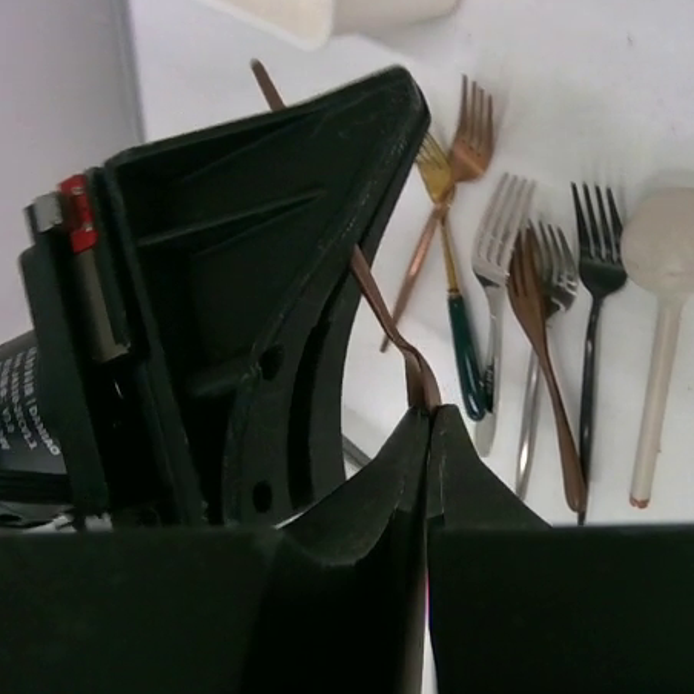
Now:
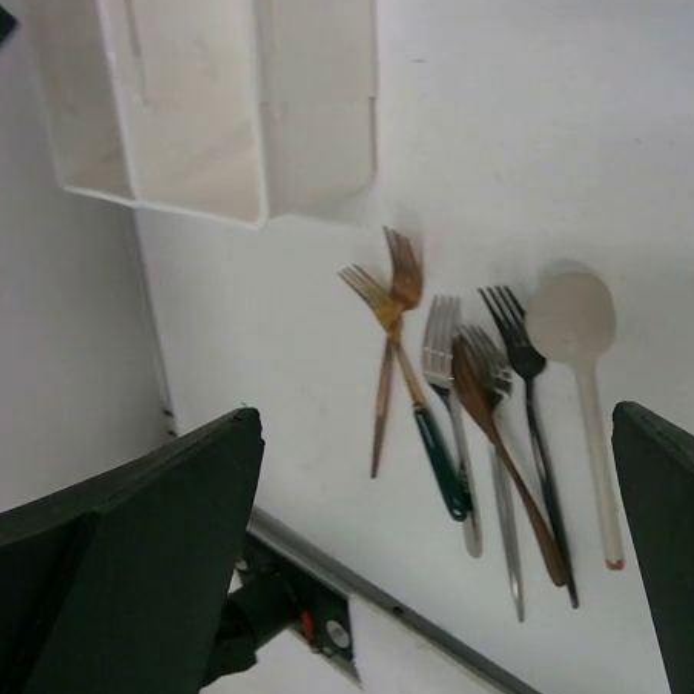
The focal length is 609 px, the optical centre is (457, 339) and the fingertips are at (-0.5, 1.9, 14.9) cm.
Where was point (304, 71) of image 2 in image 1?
out of view
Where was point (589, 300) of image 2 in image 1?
out of view
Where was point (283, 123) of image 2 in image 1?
out of view
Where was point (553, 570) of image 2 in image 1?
[571, 494]
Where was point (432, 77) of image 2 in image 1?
out of view
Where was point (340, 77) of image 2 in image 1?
out of view
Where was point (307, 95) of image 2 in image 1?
out of view
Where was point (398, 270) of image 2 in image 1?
[464, 131]
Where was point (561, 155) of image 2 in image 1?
out of view
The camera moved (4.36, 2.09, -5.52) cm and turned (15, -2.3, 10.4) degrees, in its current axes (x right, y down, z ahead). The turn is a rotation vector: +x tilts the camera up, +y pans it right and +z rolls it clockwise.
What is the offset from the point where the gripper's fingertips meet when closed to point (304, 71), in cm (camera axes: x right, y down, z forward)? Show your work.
Match in image 1: out of view, so can't triangulate
Estimated depth ≈ 31.8 cm
Right of the camera ≈ -8.1 cm
Down from the camera ≈ -14.1 cm
From the fingertips = (right, down, depth) - fingertips = (-8.1, -14.1, 31.8) - (-0.5, 1.9, 14.9) = (-7.6, -16.0, 16.9) cm
Between the fingers? no
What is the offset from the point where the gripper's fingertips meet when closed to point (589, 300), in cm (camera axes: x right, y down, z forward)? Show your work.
Match in image 1: out of view, so can't triangulate
Estimated depth ≈ 31.1 cm
Right of the camera = (x - centre x) × depth / focal length = (589 - 457) × 31.1 / 609 = 6.7 cm
Down from the camera = (y - centre y) × depth / focal length = (300 - 339) × 31.1 / 609 = -2.0 cm
From the fingertips = (right, down, depth) - fingertips = (6.7, -2.0, 31.1) - (-0.5, 1.9, 14.9) = (7.2, -3.9, 16.2) cm
Between the fingers? no
